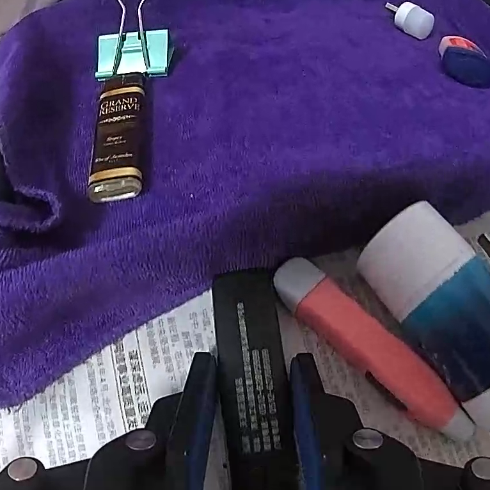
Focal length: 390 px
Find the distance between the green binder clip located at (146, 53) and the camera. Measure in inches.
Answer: Roughly 7.3in.
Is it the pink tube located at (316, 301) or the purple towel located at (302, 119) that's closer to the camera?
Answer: the pink tube
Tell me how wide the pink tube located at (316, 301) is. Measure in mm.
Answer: I'd put it at 15mm.
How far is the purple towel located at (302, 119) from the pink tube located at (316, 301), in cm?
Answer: I get 9.4cm.
